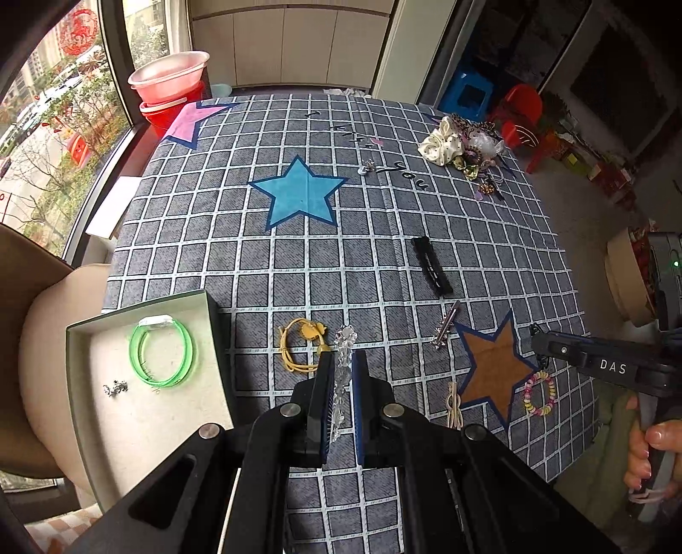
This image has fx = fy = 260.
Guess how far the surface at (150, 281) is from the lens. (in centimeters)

25.0 cm

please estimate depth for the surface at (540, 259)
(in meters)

0.366 m

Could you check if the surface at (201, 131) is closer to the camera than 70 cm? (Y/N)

Y

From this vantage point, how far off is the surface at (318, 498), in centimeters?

20.0 cm

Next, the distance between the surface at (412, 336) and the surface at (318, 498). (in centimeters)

20.0 cm

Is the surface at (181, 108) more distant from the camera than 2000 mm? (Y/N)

N

